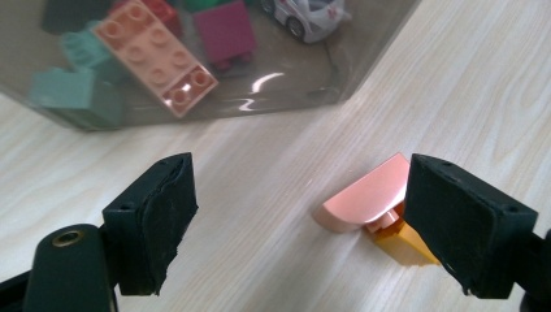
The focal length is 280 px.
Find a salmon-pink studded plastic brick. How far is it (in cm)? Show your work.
Location: (133, 33)
Opposite edges: (135, 76), (175, 38)
Size in the image = √((175 − 135)² + (76 − 38)²) = 55 px
Physical size ≈ 3.2 cm
Depth = focal length × physical size / size in the image = 280 × 3.2 / 55 = 16.3 cm
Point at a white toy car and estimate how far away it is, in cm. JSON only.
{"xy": [311, 17], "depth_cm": 18.3}
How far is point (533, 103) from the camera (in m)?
0.188
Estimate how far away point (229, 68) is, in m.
0.190
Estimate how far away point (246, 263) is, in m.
0.147
